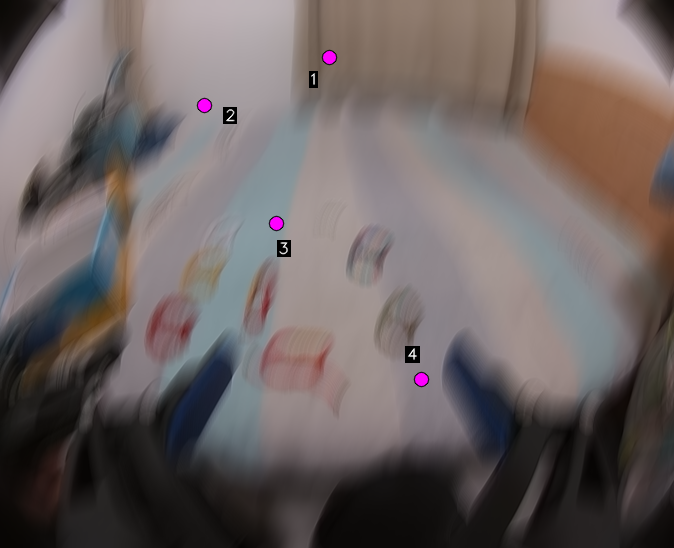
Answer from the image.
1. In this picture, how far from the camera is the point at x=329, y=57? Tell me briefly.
0.827 meters.
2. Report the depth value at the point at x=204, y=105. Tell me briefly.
It's 1.004 meters away.
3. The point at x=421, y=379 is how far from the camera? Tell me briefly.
It's about 0.267 meters away.
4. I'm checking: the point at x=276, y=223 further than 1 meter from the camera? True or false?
False.
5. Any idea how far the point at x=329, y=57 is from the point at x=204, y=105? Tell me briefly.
Around 0.693 meters, point to point.
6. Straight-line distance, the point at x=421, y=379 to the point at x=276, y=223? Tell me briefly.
I get 0.369 meters.
